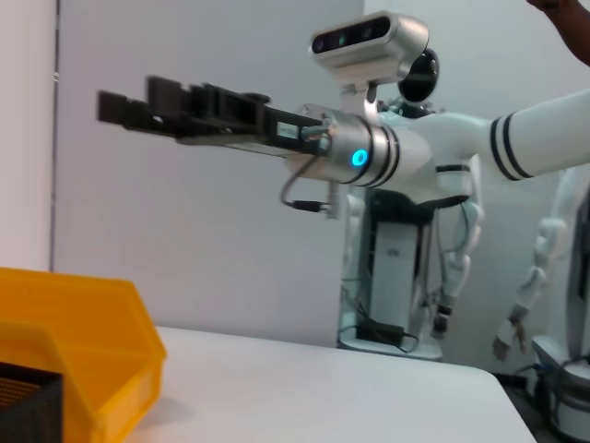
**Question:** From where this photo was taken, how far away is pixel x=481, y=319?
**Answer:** Pixel x=481, y=319 sits about 280.8cm away.

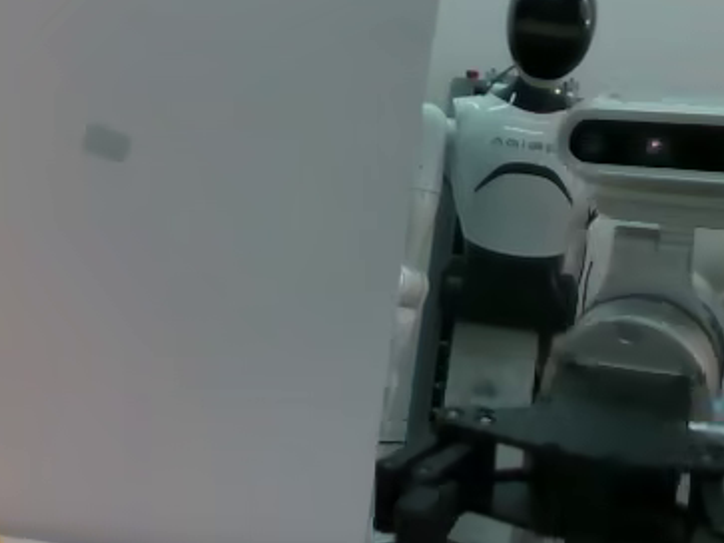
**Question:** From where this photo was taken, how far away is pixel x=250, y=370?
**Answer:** Pixel x=250, y=370 sits about 78.8cm away.

